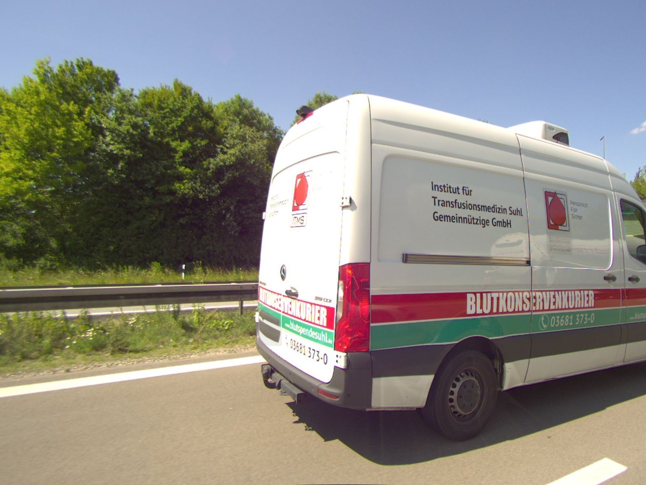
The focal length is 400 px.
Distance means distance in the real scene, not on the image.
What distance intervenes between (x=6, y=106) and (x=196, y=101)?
833mm

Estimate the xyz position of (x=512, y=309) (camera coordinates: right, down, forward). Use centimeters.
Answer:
(163, 55, 333)

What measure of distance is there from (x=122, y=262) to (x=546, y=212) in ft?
84.4

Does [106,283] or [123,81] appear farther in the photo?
[106,283]

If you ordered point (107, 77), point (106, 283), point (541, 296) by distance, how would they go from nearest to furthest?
point (107, 77) < point (541, 296) < point (106, 283)

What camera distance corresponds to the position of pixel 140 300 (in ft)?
6.82

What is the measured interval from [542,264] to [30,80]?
3848mm

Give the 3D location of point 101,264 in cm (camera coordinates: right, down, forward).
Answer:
(-1372, 132, 2550)

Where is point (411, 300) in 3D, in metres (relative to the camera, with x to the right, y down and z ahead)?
(0.66, 0.42, 2.91)

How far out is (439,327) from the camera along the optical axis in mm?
2933

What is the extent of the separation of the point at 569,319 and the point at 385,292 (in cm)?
219

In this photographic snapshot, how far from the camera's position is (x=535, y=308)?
346 cm

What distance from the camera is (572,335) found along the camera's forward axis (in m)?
3.65

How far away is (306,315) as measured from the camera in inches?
100

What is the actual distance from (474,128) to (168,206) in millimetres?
27373

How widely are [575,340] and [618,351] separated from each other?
964mm

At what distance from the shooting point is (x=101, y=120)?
6.75 feet

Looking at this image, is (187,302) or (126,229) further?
(126,229)

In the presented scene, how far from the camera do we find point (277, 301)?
2.43m

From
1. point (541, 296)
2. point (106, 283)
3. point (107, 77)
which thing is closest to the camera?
point (107, 77)

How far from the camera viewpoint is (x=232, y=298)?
2.29 meters

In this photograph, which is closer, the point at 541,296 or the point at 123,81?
the point at 123,81

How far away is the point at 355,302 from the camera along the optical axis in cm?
267
